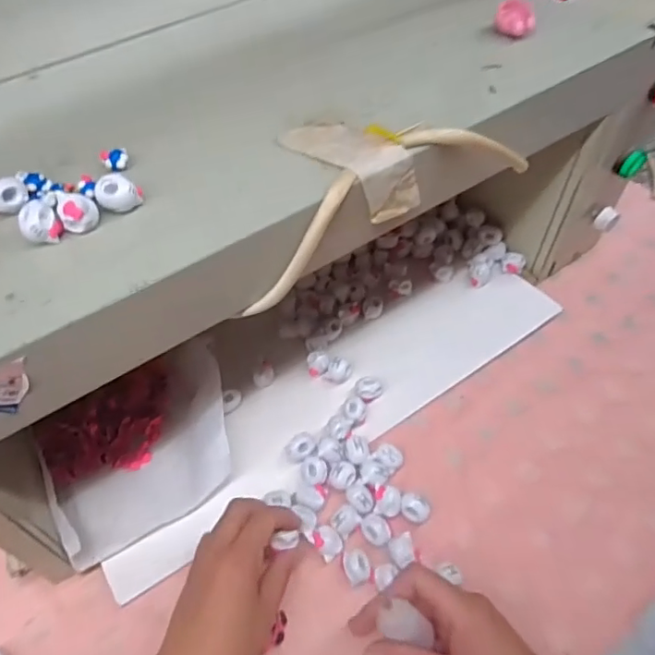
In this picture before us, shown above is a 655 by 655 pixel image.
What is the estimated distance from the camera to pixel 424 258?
0.635 meters

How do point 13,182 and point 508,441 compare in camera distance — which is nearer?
point 13,182

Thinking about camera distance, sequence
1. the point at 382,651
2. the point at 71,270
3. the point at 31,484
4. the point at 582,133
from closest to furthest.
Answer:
the point at 71,270, the point at 382,651, the point at 31,484, the point at 582,133

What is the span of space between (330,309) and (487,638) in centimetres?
32.1

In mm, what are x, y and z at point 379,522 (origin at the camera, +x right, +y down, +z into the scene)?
(38, 160, 466)

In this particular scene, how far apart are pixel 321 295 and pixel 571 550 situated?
1.037 ft

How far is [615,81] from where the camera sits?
48.4 centimetres

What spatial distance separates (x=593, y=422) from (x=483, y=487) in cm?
13.6

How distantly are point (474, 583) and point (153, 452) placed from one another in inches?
11.42

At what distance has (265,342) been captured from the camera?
568 mm

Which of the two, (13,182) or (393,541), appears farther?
(393,541)

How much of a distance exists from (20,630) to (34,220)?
34.8 centimetres

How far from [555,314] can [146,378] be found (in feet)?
1.436

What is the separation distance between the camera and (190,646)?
35.1 cm

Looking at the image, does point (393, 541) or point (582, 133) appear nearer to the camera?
point (393, 541)

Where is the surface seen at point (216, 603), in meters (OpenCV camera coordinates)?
(-0.077, 0.183, 0.363)

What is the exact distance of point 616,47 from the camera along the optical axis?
434mm

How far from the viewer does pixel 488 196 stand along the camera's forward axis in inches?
24.52

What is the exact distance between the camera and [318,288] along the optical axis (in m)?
0.601

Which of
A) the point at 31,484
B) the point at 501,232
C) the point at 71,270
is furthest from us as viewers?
the point at 501,232

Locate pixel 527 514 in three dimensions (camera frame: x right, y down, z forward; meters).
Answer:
(0.160, 0.152, 0.480)

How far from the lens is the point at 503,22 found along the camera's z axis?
42.9 centimetres

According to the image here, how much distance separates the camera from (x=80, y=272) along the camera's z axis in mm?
282
